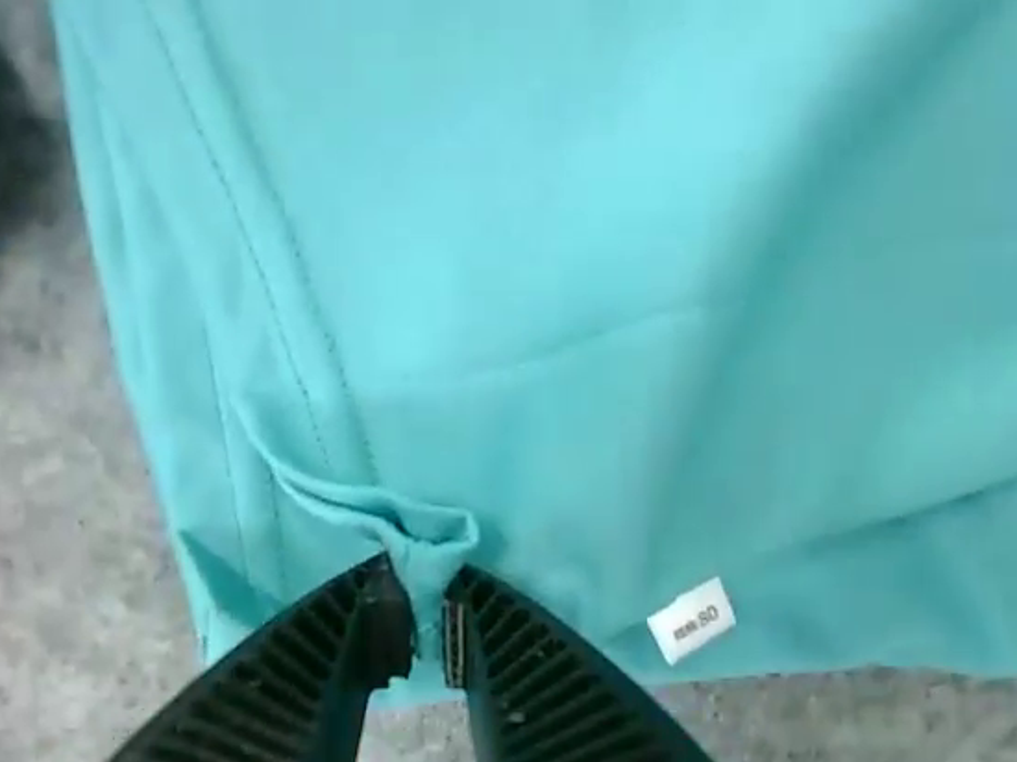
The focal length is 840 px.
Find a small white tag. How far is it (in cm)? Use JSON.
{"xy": [698, 618], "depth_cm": 14.9}
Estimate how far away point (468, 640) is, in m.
0.112
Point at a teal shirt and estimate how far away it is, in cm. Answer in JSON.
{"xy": [614, 304], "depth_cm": 13.3}
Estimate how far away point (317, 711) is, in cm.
9.5
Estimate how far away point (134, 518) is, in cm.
16.2
